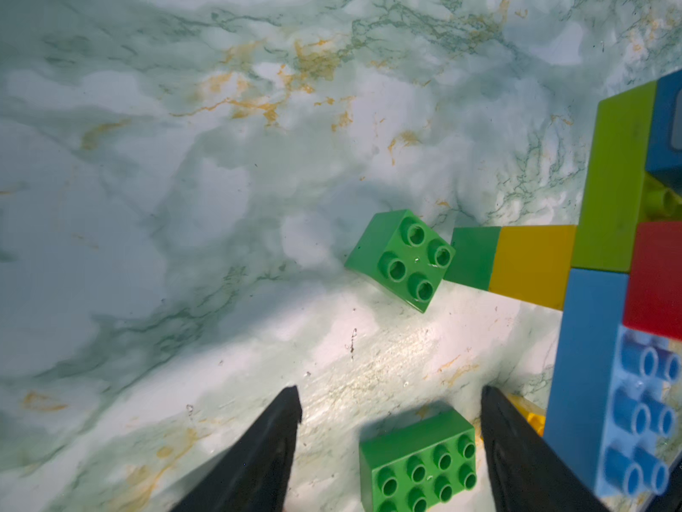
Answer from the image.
Prompt: Horizontally, is the green brick at pixel 418,464 to the left or right of the gripper in the frame?
Response: right

Prompt: From the camera's view, does the green brick at pixel 418,464 sit to the right or to the left of the yellow brick at pixel 534,249?
Response: left

Prompt: Should the yellow brick at pixel 534,249 go down or up in the frame in order to reach the green brick at pixel 418,464?
Response: down

